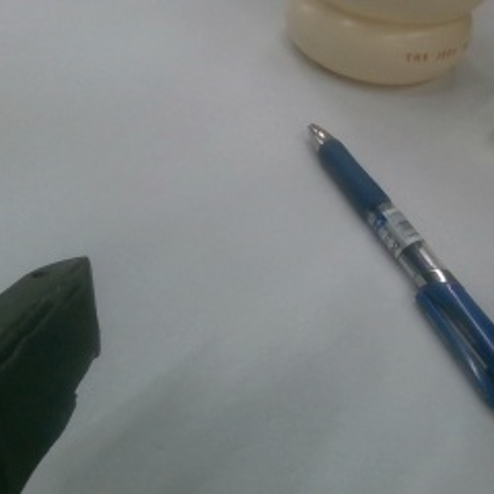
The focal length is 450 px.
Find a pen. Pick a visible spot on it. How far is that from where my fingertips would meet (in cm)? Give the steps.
Where the fingertips would meet: pixel (291, 276), depth ≈ 11.4 cm
Pen: pixel (460, 322), depth ≈ 14.0 cm
Forward = object depth − fingertip depth = 14.0 − 11.4 = 2.6 cm
Right of the fingertips ≈ 5.5 cm
Down from the fingertips ≈ 1.6 cm
Straight-line distance = √(forward² + right² + down²) = √(2.6² + 5.5² + 1.6²) = 6.3 cm
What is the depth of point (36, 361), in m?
0.068
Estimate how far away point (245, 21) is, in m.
0.271
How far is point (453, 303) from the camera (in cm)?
14.2
